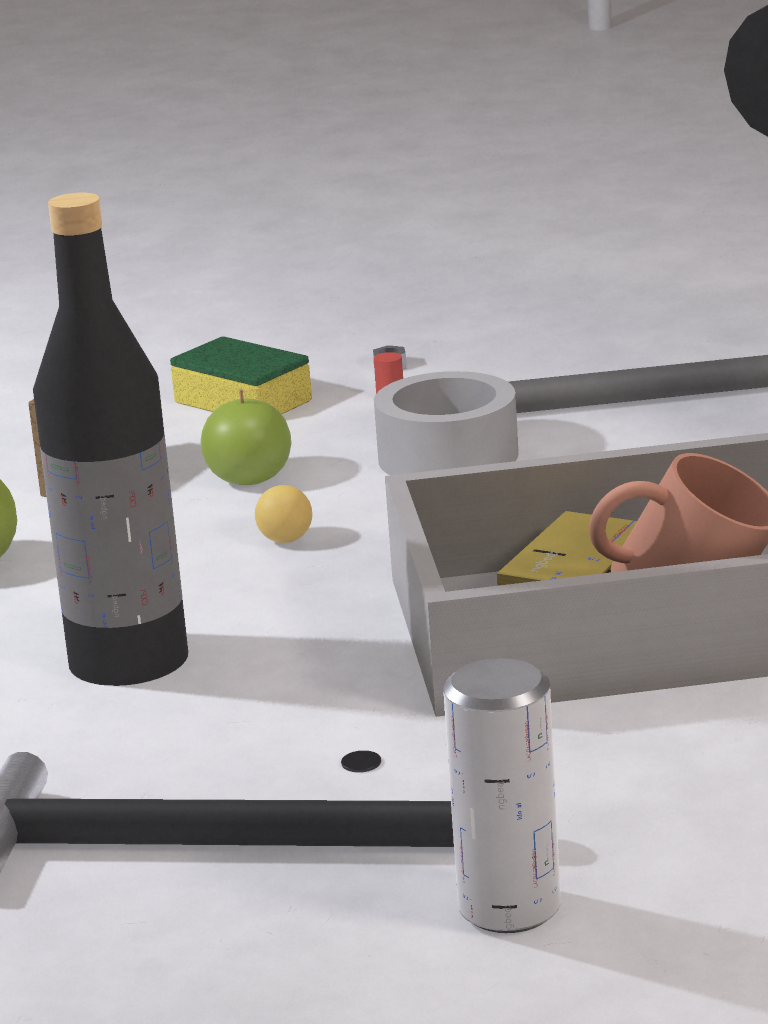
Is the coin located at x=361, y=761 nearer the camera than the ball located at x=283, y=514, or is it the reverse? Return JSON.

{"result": "coin"}

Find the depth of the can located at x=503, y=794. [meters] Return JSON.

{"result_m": 1.30}

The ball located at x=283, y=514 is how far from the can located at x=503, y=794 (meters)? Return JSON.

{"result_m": 0.52}

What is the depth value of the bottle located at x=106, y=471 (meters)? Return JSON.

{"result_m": 1.57}

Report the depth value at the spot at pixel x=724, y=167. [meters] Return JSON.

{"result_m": 2.59}

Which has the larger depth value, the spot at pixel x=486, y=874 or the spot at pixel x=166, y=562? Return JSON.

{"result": "spot at pixel x=166, y=562"}

